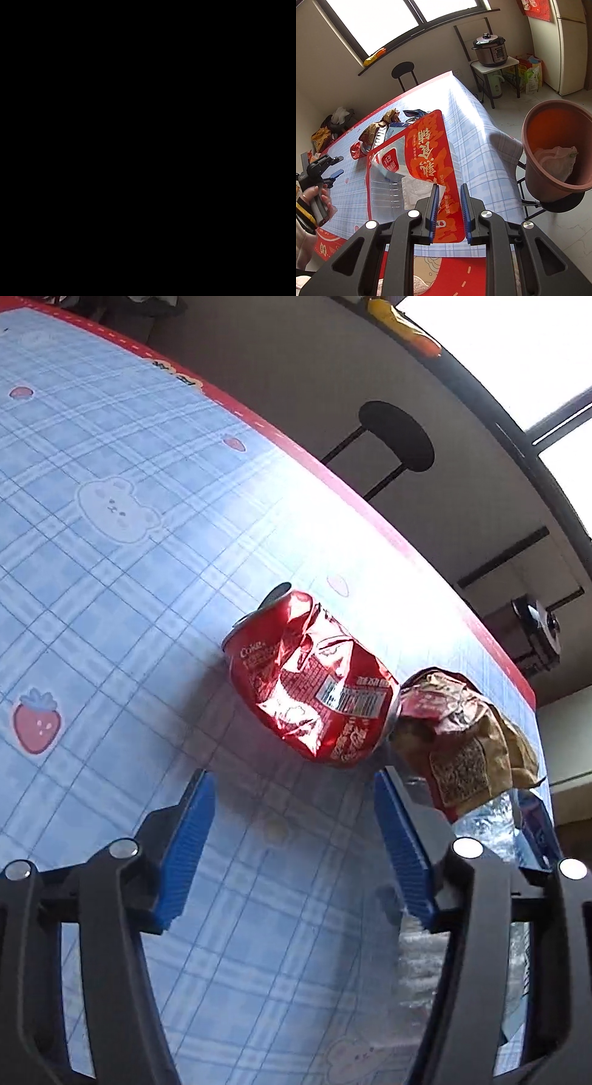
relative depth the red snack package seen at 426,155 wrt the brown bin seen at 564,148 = -19cm
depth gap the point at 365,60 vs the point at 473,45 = 16cm
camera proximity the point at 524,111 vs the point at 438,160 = the point at 438,160
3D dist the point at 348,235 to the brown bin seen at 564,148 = 75cm
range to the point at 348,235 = 31cm
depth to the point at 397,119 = 44cm
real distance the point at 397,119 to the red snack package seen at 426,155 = 35cm
